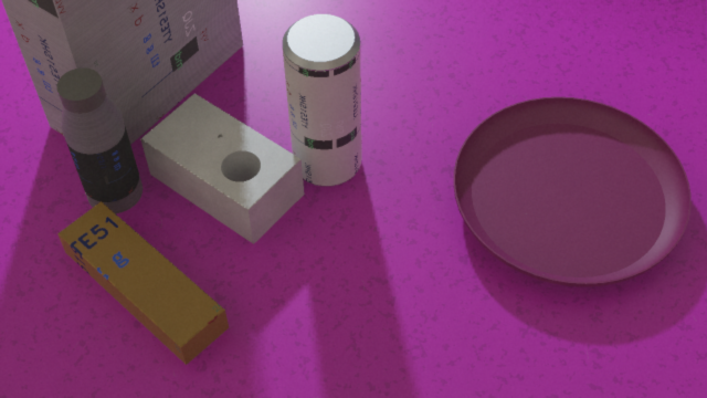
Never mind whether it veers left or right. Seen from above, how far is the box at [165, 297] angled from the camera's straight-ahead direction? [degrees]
46
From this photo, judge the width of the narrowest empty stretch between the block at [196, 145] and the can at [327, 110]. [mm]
8
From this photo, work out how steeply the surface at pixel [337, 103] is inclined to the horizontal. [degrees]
90
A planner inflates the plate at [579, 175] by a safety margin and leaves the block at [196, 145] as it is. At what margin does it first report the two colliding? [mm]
112
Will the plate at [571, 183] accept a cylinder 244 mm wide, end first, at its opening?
no
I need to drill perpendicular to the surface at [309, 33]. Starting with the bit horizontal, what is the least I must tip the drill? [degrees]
90
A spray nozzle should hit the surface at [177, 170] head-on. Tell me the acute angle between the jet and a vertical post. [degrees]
89
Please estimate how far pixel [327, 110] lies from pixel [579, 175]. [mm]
208
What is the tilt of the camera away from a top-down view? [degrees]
37
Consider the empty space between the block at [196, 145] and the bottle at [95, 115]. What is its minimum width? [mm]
9
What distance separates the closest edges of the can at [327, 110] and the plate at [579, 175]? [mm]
72
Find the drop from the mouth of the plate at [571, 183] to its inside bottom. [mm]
15
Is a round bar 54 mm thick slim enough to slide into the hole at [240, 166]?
no
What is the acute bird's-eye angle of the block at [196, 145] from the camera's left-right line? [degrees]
38
